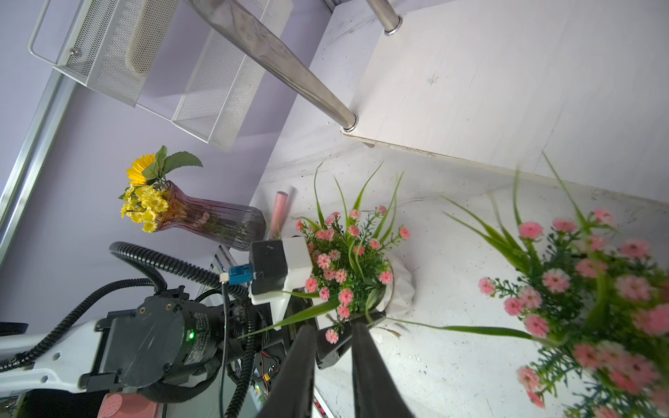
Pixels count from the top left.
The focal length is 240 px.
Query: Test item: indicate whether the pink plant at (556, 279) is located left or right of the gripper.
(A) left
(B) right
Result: (B) right
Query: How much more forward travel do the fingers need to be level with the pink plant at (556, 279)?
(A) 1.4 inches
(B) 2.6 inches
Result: (A) 1.4 inches
